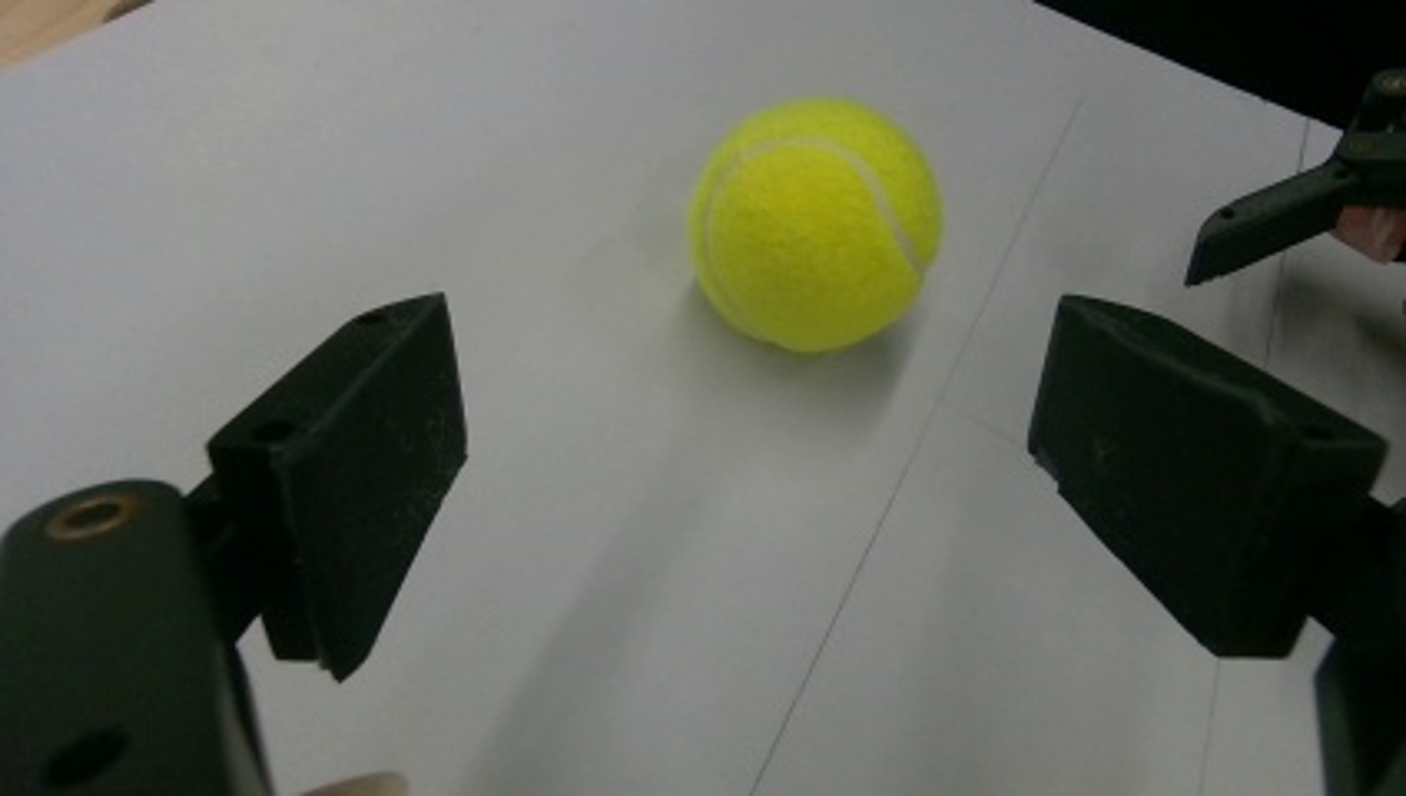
Q1. teleop here, will the tennis ball fit between the pads at 100 mm open?
A1. Yes

